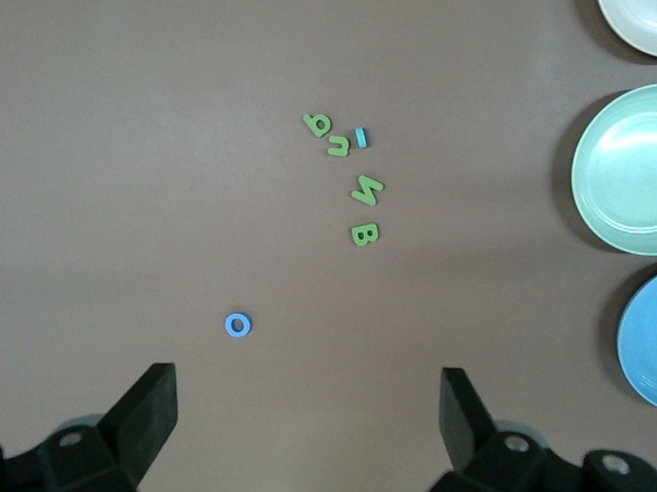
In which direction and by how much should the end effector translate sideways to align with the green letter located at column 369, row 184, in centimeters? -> 4.8 centimeters right
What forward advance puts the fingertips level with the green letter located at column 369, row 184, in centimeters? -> approx. 39.3 centimeters
